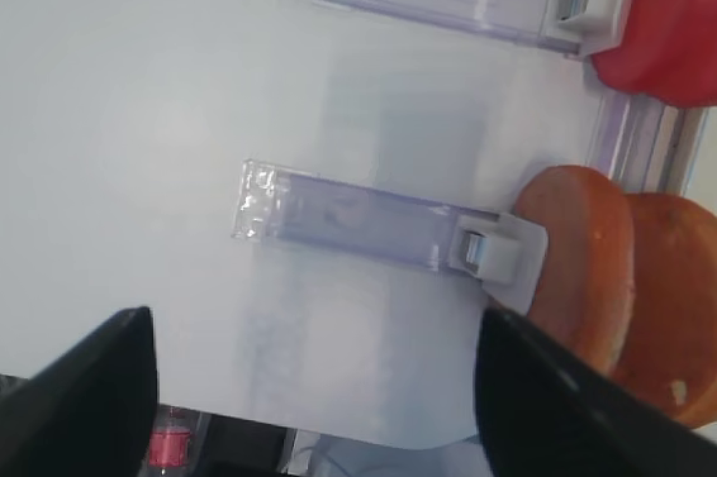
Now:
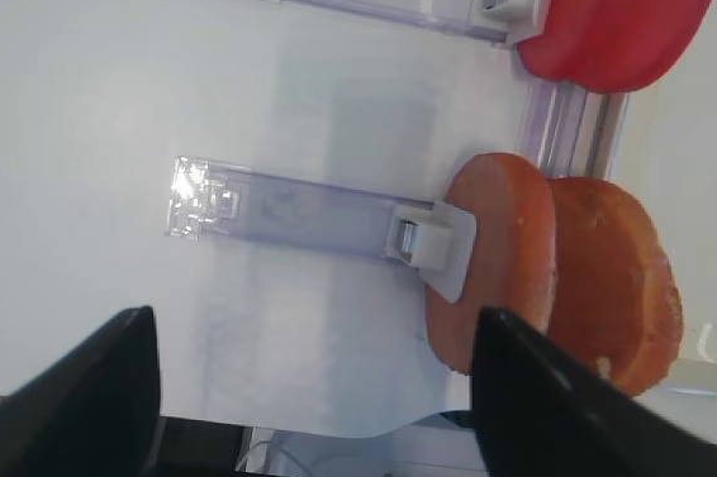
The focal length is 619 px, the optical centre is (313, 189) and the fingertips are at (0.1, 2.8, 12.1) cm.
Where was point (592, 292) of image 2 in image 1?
[668, 313]
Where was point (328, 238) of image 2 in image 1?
[391, 246]
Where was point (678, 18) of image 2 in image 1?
out of view
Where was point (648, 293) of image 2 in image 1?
out of view
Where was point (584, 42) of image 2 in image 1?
[666, 54]
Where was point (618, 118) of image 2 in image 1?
[696, 135]
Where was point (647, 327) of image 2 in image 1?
out of view
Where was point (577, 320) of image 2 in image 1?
[651, 341]
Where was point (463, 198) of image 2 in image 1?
[532, 210]
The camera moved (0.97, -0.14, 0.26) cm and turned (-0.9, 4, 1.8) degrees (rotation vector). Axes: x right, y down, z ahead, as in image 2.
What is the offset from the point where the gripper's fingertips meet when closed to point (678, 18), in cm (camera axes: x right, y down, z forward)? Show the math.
Match in image 1: out of view, so can't triangulate
Depth ≈ 22.7 cm
Right of the camera ≈ 13.2 cm
Down from the camera ≈ -6.2 cm
Offset = (right, down, depth) − fingertips = (13.2, -6.2, 22.7) − (0.1, 2.8, 12.1) = (13.1, -9.0, 10.6) cm
Would the fingertips close on that exact spot? no
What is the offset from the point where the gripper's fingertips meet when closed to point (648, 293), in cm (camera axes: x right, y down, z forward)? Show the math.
Match in image 1: out of view, so can't triangulate
Depth ≈ 22.6 cm
Right of the camera = (x − centre x) × depth / focal length = (648 − 313) × 22.6 / 619 = 12.2 cm
Down from the camera = (y − centre y) × depth / focal length = (293 − 189) × 22.6 / 619 = 3.8 cm
Offset = (right, down, depth) − fingertips = (12.2, 3.8, 22.6) − (0.1, 2.8, 12.1) = (12.1, 1.0, 10.5) cm
Would the fingertips close on that exact spot? no
